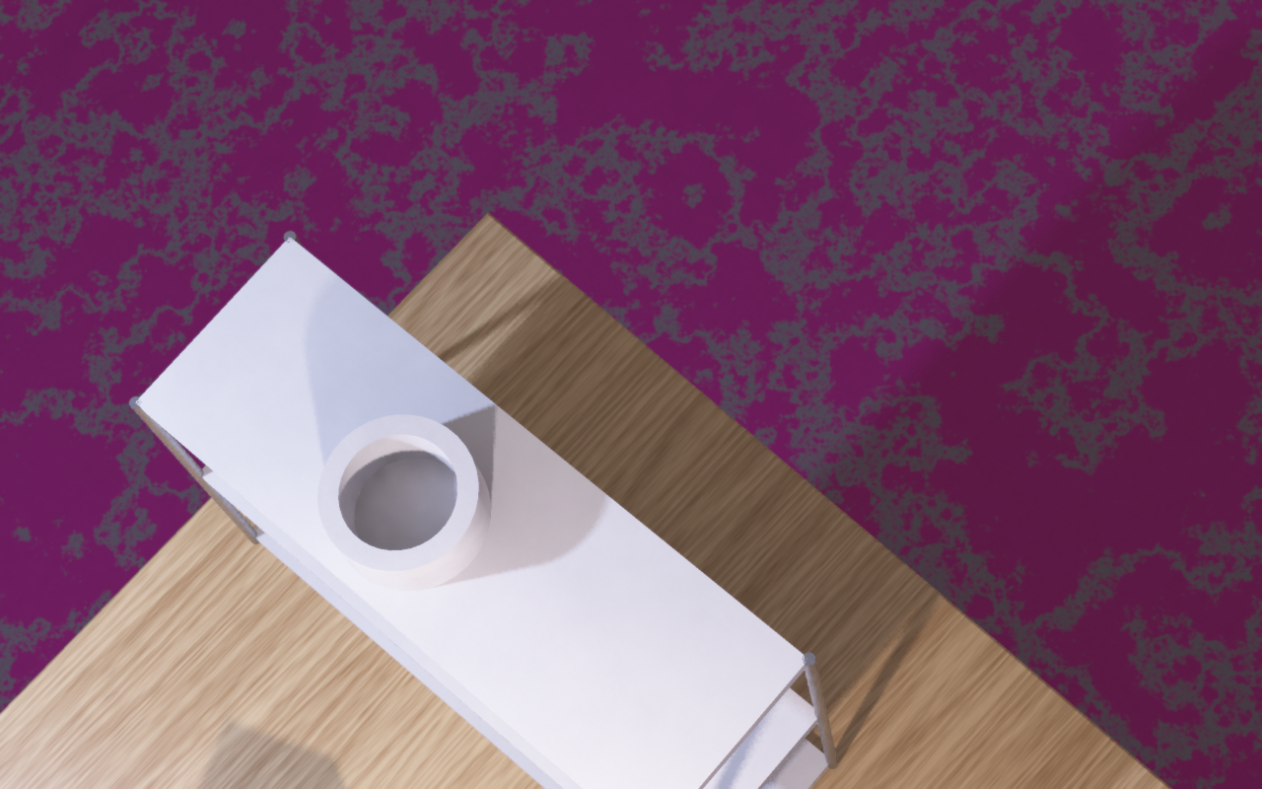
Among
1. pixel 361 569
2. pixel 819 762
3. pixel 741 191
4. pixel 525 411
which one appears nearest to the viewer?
pixel 361 569

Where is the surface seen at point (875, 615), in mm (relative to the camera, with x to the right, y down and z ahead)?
(182, 165, 2041)

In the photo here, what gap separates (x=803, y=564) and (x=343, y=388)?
0.435 metres

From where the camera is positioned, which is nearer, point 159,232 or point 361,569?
point 361,569

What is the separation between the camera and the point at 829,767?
78.91 inches

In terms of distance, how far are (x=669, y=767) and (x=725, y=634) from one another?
0.090 metres

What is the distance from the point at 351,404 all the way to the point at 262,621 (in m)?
0.361

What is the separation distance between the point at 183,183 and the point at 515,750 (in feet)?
4.655

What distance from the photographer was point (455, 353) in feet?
7.046

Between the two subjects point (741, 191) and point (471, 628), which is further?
point (741, 191)

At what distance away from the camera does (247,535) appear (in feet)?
6.858

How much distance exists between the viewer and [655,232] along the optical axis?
3.181 m

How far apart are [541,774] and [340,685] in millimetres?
173

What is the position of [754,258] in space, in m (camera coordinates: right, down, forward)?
(0.142, -0.156, 3.156)

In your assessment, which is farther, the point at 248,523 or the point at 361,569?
the point at 248,523

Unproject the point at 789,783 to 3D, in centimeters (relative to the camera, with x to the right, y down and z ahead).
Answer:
(11.5, 28.3, 199.5)

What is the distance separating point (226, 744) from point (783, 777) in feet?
1.384

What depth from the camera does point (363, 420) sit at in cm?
178.5

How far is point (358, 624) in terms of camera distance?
207.1 cm

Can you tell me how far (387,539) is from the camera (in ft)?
5.764

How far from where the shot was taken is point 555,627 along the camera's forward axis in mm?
1725

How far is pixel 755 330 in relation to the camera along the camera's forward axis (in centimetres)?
312.7

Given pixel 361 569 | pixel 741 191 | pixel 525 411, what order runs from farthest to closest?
1. pixel 741 191
2. pixel 525 411
3. pixel 361 569
